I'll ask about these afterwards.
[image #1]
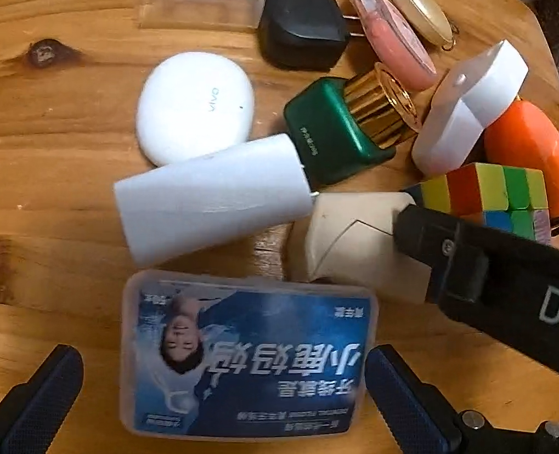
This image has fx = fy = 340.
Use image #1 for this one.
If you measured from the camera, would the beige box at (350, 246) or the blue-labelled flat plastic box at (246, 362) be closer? the blue-labelled flat plastic box
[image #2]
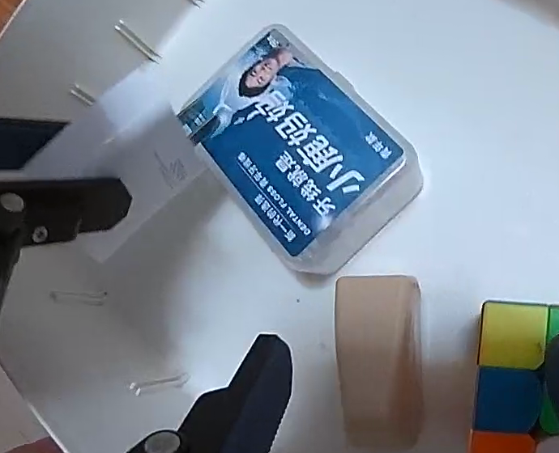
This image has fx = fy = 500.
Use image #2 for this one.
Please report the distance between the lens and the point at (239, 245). ~8.3 in
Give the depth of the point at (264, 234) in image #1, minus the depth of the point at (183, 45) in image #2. -3.9 in
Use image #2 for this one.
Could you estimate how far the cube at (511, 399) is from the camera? ~4.5 in
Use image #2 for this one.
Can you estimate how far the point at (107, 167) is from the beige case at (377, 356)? ~4.0 in
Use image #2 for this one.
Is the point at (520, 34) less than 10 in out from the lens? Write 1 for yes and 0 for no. 1
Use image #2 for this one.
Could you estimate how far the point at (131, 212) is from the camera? ~6.7 in
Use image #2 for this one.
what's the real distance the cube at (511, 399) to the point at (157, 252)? ~6.5 in
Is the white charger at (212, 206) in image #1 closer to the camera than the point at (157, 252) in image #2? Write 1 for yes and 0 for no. 1
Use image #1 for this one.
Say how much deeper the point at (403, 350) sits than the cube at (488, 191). ~1.9 in
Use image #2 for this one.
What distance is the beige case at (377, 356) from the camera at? ~5.6 in
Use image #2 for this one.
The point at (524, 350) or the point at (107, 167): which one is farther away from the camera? the point at (107, 167)
